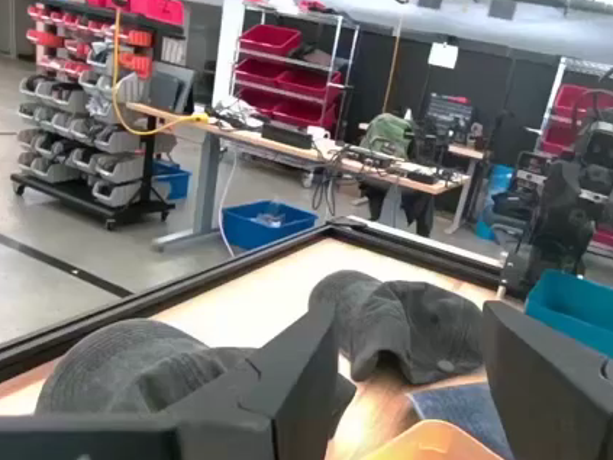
Relative to the camera, the point at <502, 47> sits at a depth of 4.39 m.
Seen from the camera, of the point at <496, 116> and the point at <334, 102> the further one is the point at <334, 102>.
When the point at <484, 21> and the point at <292, 240> are compared by camera distance, the farther is the point at <484, 21>.
The distance separating the point at <413, 238> and the point at <292, 240> is roughly 0.26 m.
